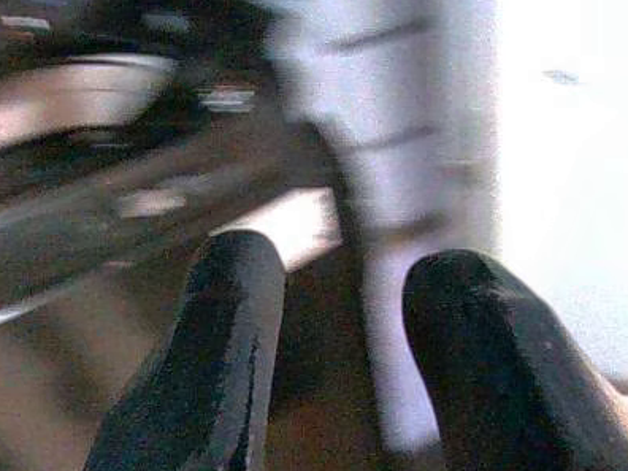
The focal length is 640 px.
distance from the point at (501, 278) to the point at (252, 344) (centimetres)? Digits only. 3.8
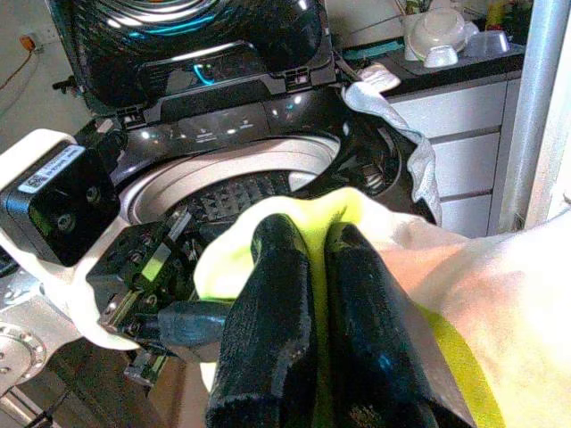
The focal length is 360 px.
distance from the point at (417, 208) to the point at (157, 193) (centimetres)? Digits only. 48.2
